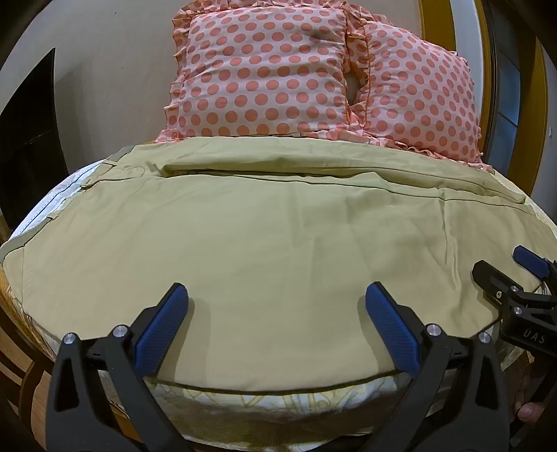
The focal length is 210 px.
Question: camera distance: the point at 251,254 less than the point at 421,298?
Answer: No.

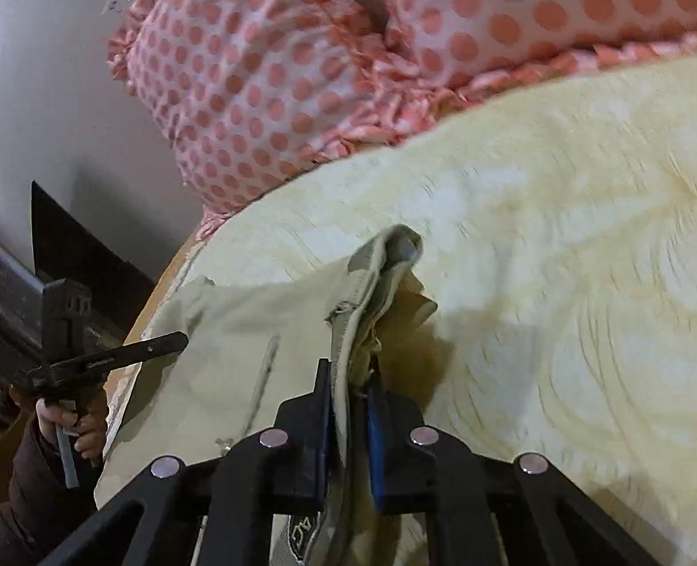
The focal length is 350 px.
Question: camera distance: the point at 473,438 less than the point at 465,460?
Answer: No.

